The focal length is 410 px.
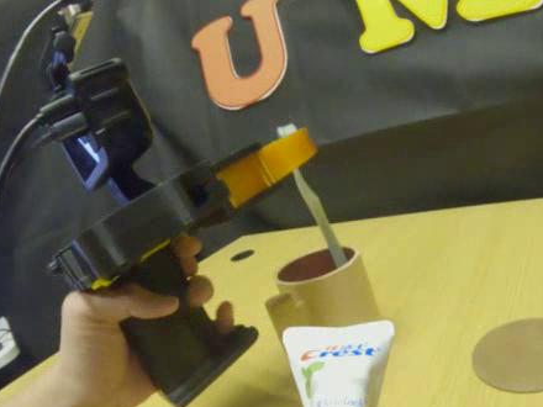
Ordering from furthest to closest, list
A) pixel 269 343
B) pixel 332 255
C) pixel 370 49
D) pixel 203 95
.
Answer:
1. pixel 203 95
2. pixel 370 49
3. pixel 269 343
4. pixel 332 255

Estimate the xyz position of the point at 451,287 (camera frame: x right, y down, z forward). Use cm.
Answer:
(18.9, 10.0, 37.7)

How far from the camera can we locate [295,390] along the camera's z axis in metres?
0.311

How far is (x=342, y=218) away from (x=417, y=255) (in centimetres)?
36.2

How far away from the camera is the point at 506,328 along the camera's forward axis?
0.874ft

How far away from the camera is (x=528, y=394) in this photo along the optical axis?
0.614 ft

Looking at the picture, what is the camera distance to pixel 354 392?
127mm

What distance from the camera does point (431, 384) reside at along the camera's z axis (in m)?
0.244

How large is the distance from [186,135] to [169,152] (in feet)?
0.421

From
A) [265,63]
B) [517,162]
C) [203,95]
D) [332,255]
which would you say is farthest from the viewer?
[203,95]

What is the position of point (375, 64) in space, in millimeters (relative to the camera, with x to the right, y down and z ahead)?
(189, -317, 715)

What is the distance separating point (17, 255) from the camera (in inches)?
40.62

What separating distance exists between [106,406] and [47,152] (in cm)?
117.3

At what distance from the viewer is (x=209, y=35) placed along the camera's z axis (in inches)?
40.80

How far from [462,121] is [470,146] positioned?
0.174 feet

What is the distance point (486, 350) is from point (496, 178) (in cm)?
46.6

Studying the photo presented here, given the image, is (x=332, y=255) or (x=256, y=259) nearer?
(x=332, y=255)

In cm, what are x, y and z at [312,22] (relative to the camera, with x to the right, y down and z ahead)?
(6.8, -46.2, 79.0)

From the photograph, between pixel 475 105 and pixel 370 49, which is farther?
pixel 370 49

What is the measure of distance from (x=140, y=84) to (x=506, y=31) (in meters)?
1.203

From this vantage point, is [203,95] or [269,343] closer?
[269,343]

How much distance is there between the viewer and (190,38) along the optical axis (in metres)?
1.097

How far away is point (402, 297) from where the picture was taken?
0.397 meters
